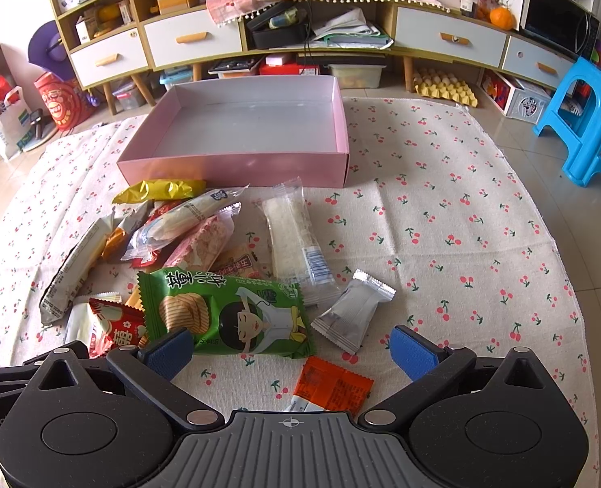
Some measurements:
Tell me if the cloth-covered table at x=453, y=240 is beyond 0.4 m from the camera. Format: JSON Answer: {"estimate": false}
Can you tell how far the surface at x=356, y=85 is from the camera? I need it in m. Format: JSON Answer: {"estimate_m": 1.071}
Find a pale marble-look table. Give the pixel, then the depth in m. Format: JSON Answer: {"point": null, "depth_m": null}
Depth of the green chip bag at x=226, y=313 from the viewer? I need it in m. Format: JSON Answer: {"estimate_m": 0.160}
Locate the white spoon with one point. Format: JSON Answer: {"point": null}
